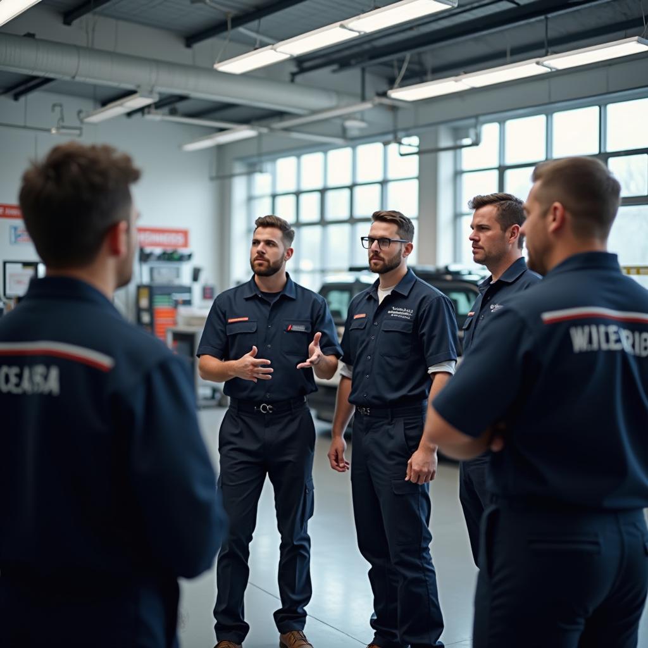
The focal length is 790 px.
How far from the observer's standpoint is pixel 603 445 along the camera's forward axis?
62.8 inches

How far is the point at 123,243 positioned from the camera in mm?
1374

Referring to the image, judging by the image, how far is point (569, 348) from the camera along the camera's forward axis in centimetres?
158

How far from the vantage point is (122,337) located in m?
1.31

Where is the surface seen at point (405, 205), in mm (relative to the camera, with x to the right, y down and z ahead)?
(1276, -1862, 12438)

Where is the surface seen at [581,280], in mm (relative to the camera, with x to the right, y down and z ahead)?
(533, -91, 1643)

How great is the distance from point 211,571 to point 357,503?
4.74 ft

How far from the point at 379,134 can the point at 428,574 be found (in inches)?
402

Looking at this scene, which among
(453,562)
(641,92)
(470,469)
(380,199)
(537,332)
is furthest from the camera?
(380,199)

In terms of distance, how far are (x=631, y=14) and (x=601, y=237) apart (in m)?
8.41

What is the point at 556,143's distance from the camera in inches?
416

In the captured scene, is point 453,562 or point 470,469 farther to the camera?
point 453,562

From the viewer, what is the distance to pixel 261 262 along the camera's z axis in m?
3.40

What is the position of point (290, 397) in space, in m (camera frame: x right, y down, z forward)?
(-0.14, 0.30, 3.24)

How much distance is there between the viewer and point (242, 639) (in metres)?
3.12

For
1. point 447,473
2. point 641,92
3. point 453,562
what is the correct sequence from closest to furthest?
1. point 453,562
2. point 447,473
3. point 641,92

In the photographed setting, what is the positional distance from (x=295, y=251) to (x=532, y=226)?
43.1 feet

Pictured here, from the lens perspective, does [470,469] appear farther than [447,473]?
No

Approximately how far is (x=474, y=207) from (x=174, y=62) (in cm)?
740

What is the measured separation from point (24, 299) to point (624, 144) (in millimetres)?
9693

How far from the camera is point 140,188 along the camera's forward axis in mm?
14039

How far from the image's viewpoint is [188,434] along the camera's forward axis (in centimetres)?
129

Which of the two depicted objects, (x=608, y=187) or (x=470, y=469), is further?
(x=470, y=469)
